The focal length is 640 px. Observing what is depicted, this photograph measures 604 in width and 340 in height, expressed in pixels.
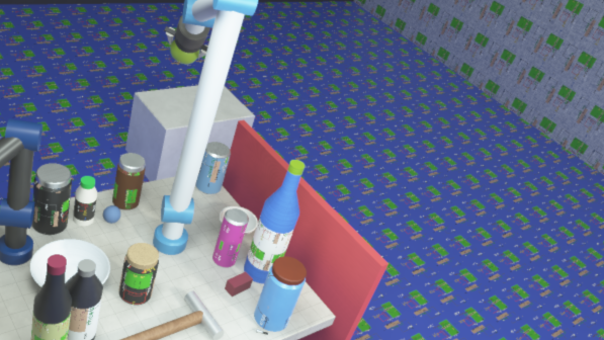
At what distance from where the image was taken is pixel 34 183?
1260 millimetres

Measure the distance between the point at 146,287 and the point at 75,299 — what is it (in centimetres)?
18.3

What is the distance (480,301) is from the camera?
2.735m

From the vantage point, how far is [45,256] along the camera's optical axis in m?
1.250

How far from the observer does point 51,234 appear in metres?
1.320

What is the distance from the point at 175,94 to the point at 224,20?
1.795 m

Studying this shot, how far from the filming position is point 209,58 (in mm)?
1079

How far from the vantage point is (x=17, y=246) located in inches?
48.13

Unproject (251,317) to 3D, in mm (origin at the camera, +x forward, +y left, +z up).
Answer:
(1315, 105, -302)

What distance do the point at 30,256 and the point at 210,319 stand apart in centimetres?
38.5

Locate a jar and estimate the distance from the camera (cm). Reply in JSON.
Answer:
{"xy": [52, 198], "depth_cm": 126.5}

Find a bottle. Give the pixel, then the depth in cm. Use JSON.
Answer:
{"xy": [85, 201], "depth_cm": 133.9}

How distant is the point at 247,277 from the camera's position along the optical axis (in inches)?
53.64

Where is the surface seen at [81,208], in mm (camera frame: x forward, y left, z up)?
(1350, 476, -84)

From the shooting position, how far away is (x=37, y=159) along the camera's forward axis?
262.9 centimetres
